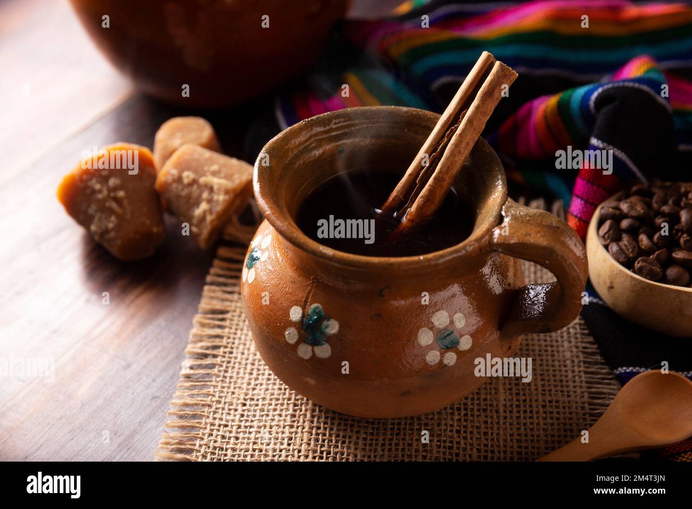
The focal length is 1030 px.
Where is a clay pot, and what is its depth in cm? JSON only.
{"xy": [396, 292], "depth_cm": 34.6}
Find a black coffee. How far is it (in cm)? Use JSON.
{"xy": [365, 221], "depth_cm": 38.5}
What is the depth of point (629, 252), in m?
0.413
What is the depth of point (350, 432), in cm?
38.8
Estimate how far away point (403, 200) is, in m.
0.388
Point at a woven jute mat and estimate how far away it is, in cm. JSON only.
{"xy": [311, 430], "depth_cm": 38.9}
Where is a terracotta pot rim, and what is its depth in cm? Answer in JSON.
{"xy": [360, 260], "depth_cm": 33.3}
